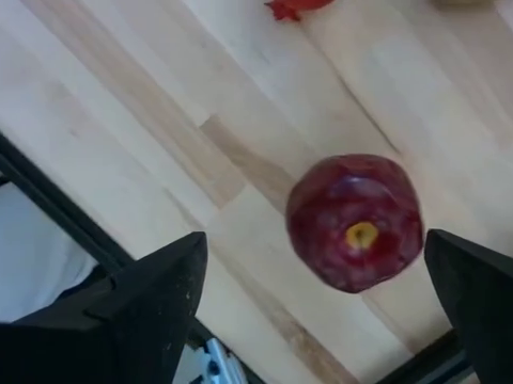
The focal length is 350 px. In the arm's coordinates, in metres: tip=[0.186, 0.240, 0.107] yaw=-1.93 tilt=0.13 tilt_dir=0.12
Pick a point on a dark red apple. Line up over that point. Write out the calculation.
Dark red apple: pixel (355, 222)
Spot straight below the gripper: (322, 207)
Error right in the image ≈ 0.014 m
Error up in the image ≈ -0.005 m
Image right, in the arm's axes = (cos(yaw), sin(yaw)) = (cos(-1.93), sin(-1.93)) = (-0.352, -0.936)
Image up, in the arm's axes = (-sin(yaw), cos(yaw)) = (0.936, -0.352)
Move = error right · image right + error up · image up = 0.014 · (-0.352, -0.936) + (-0.005) · (0.936, -0.352) = (-0.010, -0.011) m
New position = tip + move = (0.186, 0.240) + (-0.010, -0.011) = (0.176, 0.229) m
Distance to move = √((-0.010)² + (-0.011)²) = 0.015 m
Lined up before moving (within 0.02 m)? 0.015 < 0.02, so yes
